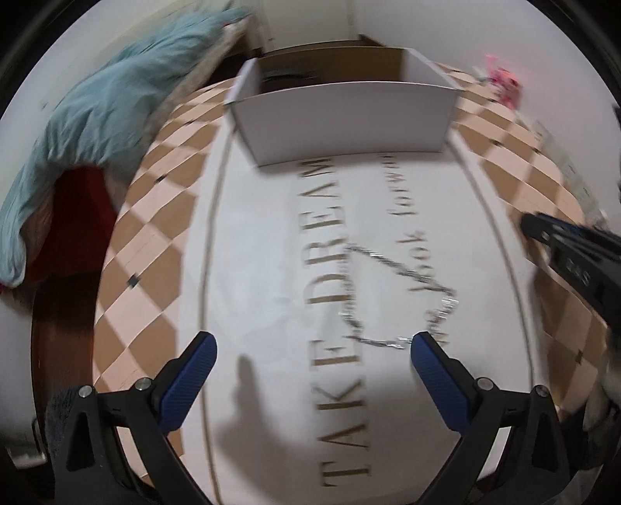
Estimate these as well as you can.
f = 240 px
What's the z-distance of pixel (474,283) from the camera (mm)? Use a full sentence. Pixel (474,283) has a depth from the camera of 135 mm.
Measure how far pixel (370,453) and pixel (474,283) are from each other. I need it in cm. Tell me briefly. Straight-line distance, pixel (370,453) to pixel (474,283): 12.7 cm.
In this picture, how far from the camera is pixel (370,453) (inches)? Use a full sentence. The distance between the lens and pixel (370,453) is 4.1 in.
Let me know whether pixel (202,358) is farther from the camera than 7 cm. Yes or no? Yes.
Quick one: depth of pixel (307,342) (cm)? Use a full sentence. The depth of pixel (307,342) is 13.6 cm.
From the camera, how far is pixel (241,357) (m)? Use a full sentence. Measured from the camera, pixel (241,357) is 0.136 m away.
